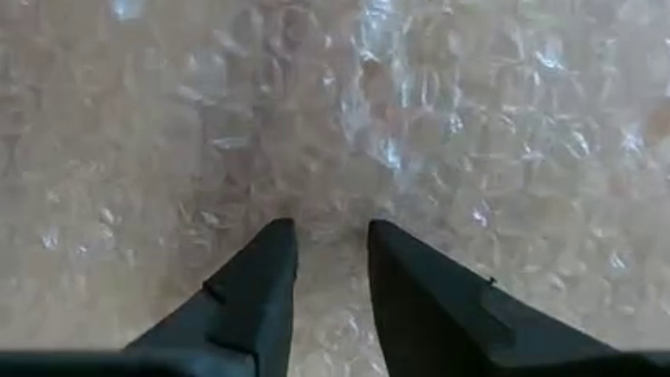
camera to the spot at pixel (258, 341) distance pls 6.2 centimetres
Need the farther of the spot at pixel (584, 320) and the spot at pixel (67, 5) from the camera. the spot at pixel (584, 320)
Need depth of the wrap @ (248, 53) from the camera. 9.7 centimetres
